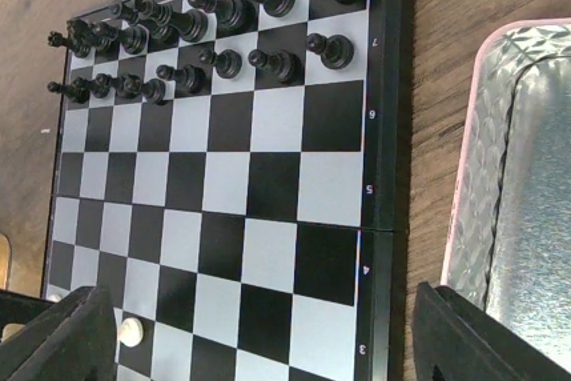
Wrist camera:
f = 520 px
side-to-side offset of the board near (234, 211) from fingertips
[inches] left 0.5
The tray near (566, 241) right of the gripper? Yes.
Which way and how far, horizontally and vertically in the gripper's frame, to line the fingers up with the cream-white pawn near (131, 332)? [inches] left 3.0 and down 6.4
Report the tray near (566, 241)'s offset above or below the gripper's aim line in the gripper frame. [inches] down 1.5
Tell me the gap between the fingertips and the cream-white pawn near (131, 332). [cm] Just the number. 23.3
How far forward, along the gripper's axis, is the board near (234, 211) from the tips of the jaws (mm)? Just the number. 151
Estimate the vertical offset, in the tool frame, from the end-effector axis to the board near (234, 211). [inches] down 3.0
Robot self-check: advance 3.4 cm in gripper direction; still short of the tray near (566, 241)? Yes.
